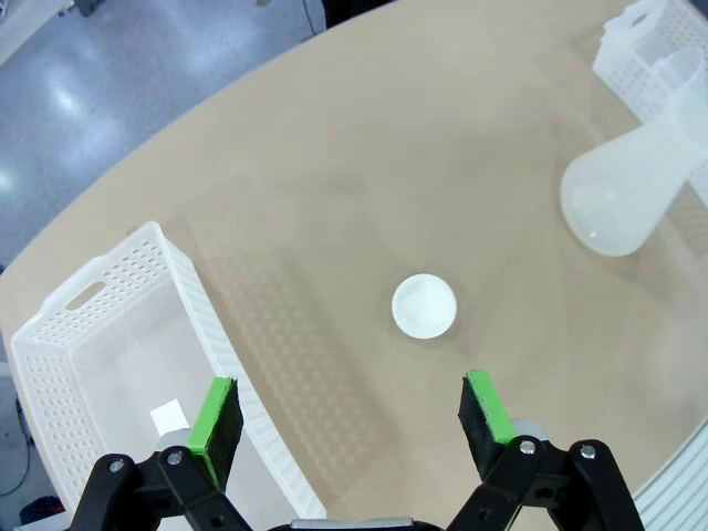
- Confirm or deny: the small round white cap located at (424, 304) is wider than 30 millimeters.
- yes
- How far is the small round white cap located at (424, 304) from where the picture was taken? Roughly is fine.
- 324 millimeters
